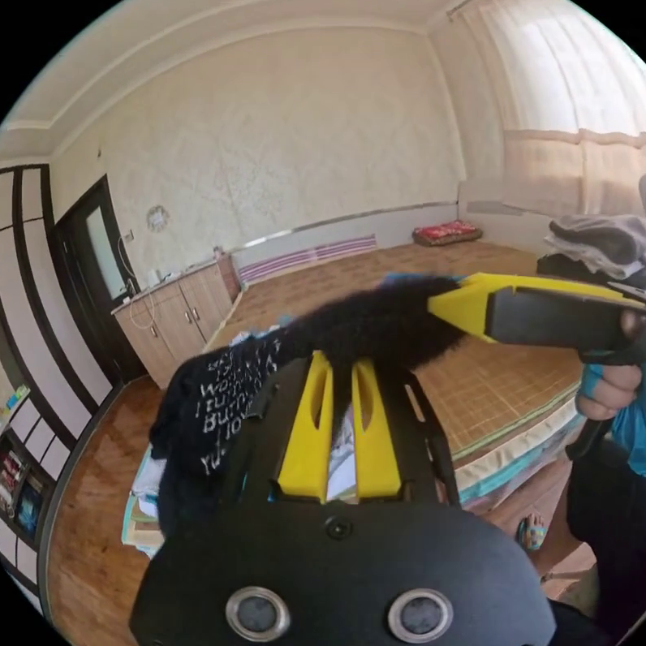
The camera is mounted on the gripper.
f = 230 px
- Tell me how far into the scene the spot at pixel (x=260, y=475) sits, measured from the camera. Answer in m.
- Its depth is about 0.06m.
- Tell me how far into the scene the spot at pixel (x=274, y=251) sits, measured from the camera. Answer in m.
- Its depth is about 1.98m.
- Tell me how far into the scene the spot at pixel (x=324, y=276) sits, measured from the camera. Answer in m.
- Its depth is about 1.58m.
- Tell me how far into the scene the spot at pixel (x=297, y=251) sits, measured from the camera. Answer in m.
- Its depth is about 2.01m.
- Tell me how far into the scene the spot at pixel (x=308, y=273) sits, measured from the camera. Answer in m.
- Its depth is about 1.78m.
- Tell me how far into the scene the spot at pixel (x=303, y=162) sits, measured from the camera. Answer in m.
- Its depth is about 1.72m.
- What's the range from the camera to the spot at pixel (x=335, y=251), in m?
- The camera is 2.01m from the spot at pixel (x=335, y=251).
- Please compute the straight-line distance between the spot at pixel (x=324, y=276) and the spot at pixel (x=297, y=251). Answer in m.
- Looks like 0.58m.
